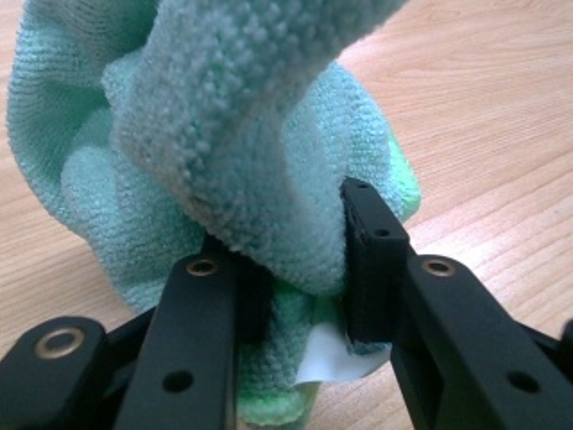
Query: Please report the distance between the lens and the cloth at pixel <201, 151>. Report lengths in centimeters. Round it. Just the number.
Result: 6
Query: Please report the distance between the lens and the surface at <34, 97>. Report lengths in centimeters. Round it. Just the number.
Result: 9
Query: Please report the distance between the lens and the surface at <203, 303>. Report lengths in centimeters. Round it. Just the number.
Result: 7
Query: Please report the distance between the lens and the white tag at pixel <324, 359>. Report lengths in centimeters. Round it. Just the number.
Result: 9
